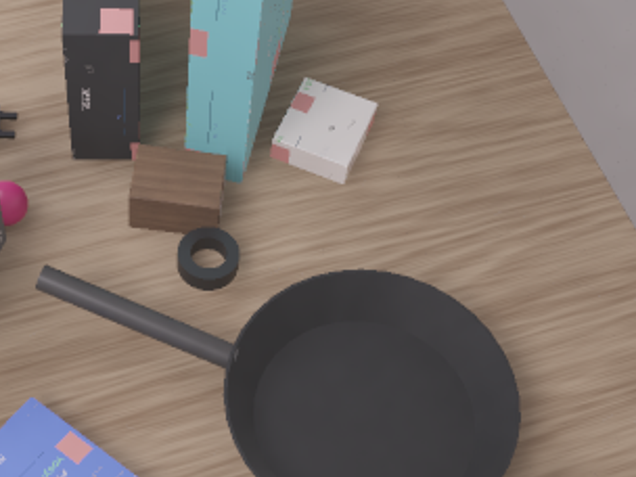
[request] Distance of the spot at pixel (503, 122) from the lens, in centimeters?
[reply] 122.7
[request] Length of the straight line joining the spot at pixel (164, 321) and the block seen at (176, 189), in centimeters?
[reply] 13.8
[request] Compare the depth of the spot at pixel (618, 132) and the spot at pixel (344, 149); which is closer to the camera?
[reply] spot at pixel (344, 149)
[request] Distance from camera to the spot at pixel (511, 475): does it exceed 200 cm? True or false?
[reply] False
